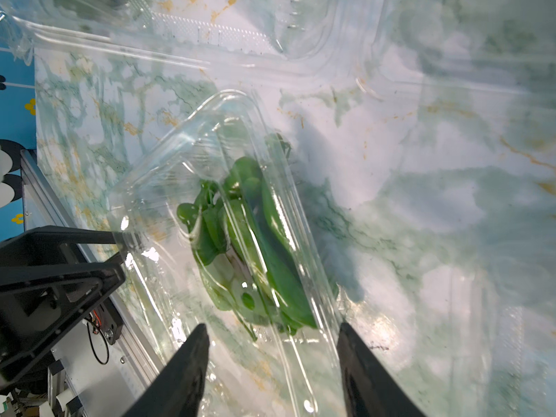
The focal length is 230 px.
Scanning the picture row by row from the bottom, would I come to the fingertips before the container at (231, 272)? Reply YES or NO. YES.
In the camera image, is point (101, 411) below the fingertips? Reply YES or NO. YES.
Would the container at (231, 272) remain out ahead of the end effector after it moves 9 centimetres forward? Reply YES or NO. NO.
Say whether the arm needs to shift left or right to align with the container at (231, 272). Left.
